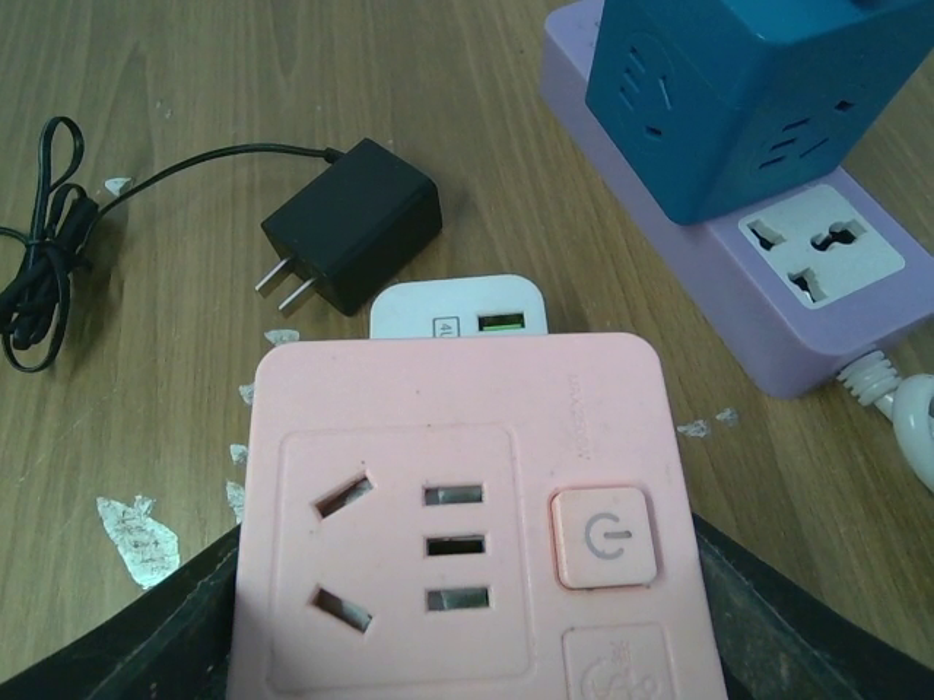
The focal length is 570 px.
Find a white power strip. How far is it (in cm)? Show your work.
Pixel: (498, 305)
Opposite edges: (372, 309), (544, 304)
Size in pixels = √((544 − 372)² + (309 − 304)²) = 172 px
Actual size ≈ 4.7 cm
Depth = focal length × actual size ÷ size in pixels = 570 × 4.7 ÷ 172 = 15.6 cm
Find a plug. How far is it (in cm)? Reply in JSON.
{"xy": [731, 101], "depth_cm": 12.6}
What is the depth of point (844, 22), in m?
0.113
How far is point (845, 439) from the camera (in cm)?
16.7
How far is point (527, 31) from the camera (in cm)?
25.3
